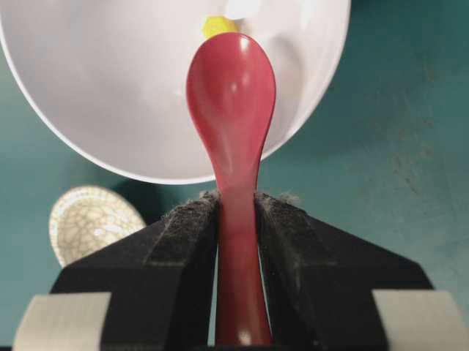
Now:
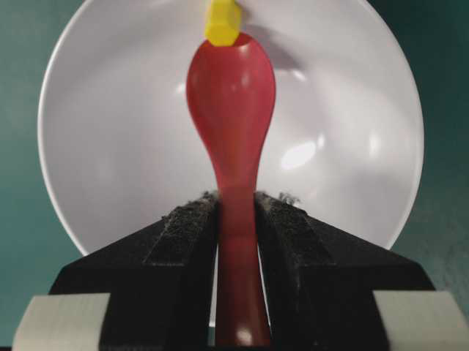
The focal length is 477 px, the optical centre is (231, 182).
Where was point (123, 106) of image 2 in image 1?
out of view
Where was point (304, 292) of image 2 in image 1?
on the gripper
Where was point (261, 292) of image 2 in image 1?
moved
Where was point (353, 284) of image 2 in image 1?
on the gripper
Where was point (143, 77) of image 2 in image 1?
out of view
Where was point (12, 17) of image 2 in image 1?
out of view
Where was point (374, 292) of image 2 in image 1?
on the gripper
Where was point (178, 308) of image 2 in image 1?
on the gripper
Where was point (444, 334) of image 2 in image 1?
on the gripper
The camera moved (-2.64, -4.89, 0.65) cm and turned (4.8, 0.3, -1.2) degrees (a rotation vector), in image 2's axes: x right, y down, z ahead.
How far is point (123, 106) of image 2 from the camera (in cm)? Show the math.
In image 1: out of view, so can't triangulate
Estimated depth: about 21.3 cm
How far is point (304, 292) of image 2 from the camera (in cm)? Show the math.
In image 1: it moves with the camera, so can't triangulate
Estimated depth: about 8.0 cm
